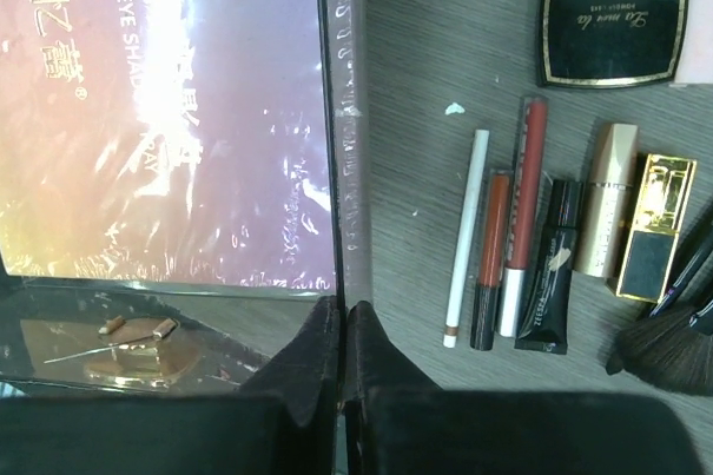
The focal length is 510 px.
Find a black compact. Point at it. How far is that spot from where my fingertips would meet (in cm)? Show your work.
Where the fingertips would meet: at (341, 311), depth ≈ 14.9 cm
Black compact: at (613, 0), depth ≈ 24.4 cm
Forward = object depth - fingertip depth = 24.4 - 14.9 = 9.5 cm
Right of the fingertips ≈ 12.9 cm
Down from the fingertips ≈ -13.8 cm
Distance = sqrt(forward^2 + right^2 + down^2) = sqrt(9.5^2 + 12.9^2 + (-13.8)^2) = 21.1 cm
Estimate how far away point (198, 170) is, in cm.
17.2
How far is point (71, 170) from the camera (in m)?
0.18
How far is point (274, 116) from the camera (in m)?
0.16
